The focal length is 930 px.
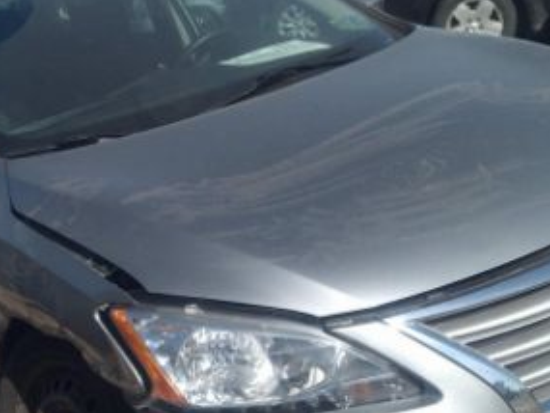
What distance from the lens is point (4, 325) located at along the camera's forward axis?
2575 mm

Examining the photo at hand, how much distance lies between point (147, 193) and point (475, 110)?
91 centimetres

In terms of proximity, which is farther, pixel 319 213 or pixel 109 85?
pixel 109 85

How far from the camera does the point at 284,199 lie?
220 cm

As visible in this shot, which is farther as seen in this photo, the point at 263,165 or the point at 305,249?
the point at 263,165

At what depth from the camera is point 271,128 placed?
8.53ft

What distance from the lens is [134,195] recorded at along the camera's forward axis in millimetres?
2300

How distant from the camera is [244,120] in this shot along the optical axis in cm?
268

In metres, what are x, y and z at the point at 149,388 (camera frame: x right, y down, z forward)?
(-0.28, 0.40, 2.02)

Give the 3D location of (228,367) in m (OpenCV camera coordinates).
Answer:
(-0.10, 0.35, 1.98)

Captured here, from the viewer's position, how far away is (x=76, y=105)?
2.88m

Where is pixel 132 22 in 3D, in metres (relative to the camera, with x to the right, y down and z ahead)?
(-0.51, -0.65, 3.32)

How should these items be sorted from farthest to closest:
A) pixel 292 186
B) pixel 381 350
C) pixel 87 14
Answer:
1. pixel 87 14
2. pixel 292 186
3. pixel 381 350

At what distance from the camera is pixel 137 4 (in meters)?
3.41

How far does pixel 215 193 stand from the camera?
7.44 ft

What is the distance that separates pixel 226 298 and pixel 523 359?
2.11ft

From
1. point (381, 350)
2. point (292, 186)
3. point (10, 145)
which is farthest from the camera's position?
point (10, 145)

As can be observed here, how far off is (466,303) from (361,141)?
63cm

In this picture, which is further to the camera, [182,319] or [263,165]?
[263,165]

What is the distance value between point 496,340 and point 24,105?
1629mm

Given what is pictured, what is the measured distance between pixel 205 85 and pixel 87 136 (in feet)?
1.50

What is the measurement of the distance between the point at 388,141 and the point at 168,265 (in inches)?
27.5

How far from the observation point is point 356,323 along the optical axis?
1.93 metres
